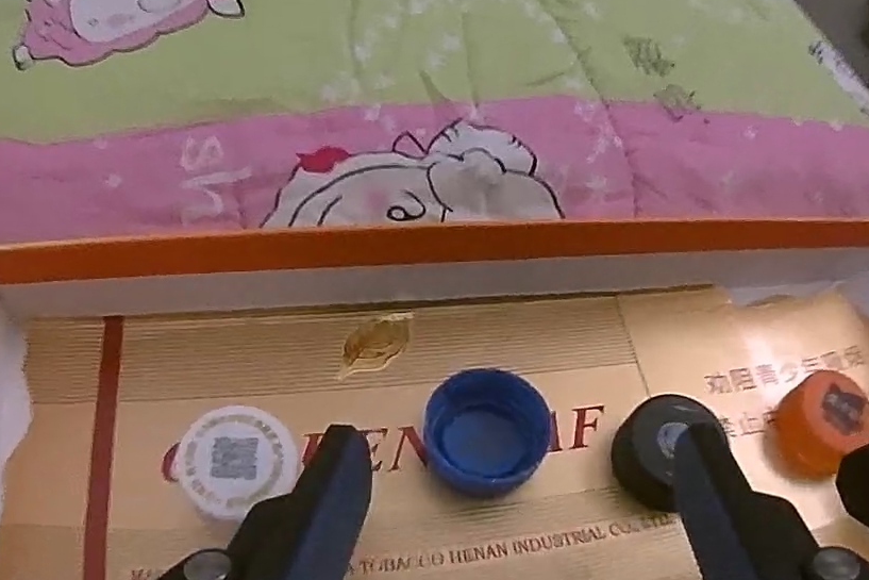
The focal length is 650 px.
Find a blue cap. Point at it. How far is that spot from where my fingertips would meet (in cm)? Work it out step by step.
Where the fingertips would meet: at (524, 437), depth ≈ 13.1 cm
Blue cap: at (489, 419), depth ≈ 15.8 cm
Ahead = object depth − fingertip depth = 15.8 − 13.1 = 2.7 cm
Right of the fingertips ≈ -0.9 cm
Down from the fingertips ≈ 0.3 cm
Total distance = √(ahead² + right² + down²) = √(2.7² + (-0.9)² + 0.3²) = 2.9 cm
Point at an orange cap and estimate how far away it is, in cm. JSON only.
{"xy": [826, 415], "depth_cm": 17.2}
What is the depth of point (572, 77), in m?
0.263
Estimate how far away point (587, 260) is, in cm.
18.2
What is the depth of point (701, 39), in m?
0.311
